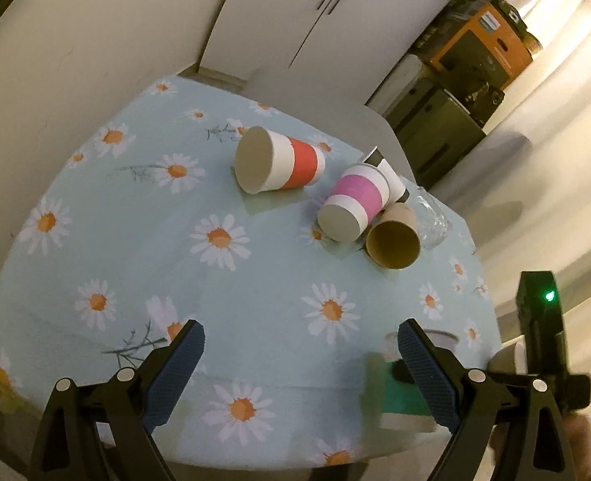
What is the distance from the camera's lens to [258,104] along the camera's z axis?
410 millimetres

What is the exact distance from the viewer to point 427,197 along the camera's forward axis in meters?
0.362

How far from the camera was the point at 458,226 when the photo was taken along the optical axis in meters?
0.547

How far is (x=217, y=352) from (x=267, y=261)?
0.336 ft

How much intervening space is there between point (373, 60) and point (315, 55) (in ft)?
1.044

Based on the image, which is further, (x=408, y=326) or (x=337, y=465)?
(x=337, y=465)

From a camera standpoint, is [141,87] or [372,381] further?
[141,87]

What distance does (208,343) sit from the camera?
18.2 cm

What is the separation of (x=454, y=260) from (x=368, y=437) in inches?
15.33

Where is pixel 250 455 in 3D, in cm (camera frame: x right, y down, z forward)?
(-3.7, 16.4, 14.2)

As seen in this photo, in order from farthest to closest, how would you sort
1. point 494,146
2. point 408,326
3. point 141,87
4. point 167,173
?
point 494,146 → point 141,87 → point 167,173 → point 408,326

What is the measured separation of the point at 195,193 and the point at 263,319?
0.147 m

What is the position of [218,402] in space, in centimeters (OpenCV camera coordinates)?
(-5.9, 12.1, 15.9)

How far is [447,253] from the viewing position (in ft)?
1.448

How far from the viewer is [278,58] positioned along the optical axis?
1.154 metres

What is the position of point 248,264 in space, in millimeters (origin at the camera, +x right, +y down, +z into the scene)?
(-44, 23, 239)

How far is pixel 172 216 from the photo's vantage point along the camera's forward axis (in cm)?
22.6

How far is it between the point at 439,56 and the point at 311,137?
1.030 m

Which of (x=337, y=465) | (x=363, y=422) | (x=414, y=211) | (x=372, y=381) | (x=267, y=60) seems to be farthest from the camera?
(x=267, y=60)

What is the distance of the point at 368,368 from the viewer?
23.2cm

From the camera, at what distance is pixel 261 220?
275mm

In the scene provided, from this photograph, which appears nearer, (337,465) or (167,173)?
(337,465)

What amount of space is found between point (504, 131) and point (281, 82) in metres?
0.979
